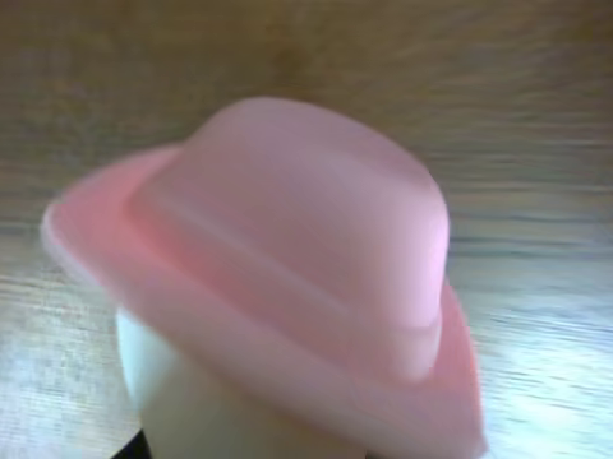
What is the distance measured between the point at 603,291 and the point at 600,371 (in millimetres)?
25

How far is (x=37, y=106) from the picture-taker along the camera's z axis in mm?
105

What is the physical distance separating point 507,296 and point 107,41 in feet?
0.413

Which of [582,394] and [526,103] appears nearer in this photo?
[526,103]

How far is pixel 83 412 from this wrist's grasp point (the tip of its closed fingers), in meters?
0.081

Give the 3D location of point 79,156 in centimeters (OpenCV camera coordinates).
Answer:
(-6.2, -2.0, 10.8)

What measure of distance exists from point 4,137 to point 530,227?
0.474 ft

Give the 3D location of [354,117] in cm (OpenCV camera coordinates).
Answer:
(1.2, -2.8, 10.5)

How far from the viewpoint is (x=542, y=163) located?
0.356 feet

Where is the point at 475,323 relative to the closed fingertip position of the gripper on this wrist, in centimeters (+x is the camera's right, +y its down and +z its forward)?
(5.7, -0.7, 2.6)

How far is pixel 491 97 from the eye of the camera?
0.104 meters

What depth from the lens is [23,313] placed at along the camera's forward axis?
12.3 centimetres

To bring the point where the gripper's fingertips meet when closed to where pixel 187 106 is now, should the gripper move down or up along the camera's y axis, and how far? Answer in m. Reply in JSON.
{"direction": "up", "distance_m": 0.066}

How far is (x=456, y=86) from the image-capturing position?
10.3 cm

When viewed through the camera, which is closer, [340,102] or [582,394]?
[340,102]

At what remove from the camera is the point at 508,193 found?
0.363 ft

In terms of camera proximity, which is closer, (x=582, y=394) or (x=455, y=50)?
(x=455, y=50)

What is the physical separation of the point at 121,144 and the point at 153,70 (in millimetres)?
21

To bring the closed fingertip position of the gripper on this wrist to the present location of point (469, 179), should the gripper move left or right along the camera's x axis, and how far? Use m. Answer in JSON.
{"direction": "right", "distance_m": 0.051}

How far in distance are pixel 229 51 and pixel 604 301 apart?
0.119m

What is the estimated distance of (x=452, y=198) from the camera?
111 millimetres

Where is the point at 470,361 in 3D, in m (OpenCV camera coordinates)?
(0.046, 0.038, 0.123)

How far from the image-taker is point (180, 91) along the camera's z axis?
0.104 meters

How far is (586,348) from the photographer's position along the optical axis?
12.3 cm

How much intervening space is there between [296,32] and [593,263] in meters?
0.097
